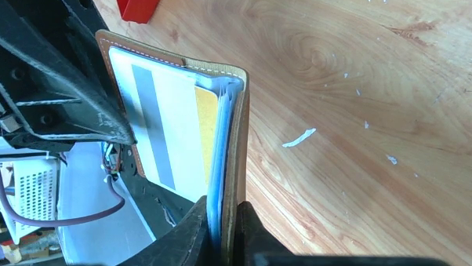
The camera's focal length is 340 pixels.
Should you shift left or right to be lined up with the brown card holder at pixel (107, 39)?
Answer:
left
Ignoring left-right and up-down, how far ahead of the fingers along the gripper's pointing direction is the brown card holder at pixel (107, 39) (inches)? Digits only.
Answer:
2.4
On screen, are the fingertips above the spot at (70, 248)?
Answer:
yes
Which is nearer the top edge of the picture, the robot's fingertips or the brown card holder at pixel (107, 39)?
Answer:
the brown card holder at pixel (107, 39)
